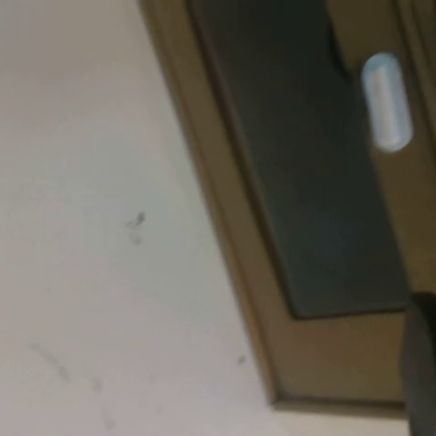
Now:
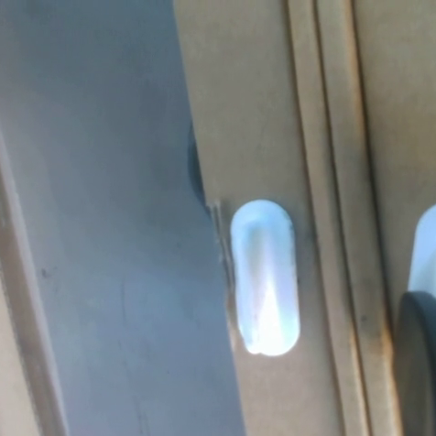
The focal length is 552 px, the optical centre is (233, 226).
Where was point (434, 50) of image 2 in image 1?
out of view
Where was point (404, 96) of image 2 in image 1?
out of view
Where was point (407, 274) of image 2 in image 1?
out of view
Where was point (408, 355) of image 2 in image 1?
on the gripper
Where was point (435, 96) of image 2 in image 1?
out of view
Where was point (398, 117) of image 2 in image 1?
out of view
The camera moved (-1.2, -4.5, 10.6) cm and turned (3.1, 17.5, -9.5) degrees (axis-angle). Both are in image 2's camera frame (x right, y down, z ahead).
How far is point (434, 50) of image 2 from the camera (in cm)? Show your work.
Same point in image 1: out of view, so can't triangulate
Depth ≈ 11.8 cm
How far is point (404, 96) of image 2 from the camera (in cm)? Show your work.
Same point in image 1: out of view, so can't triangulate
Depth ≈ 12.2 cm
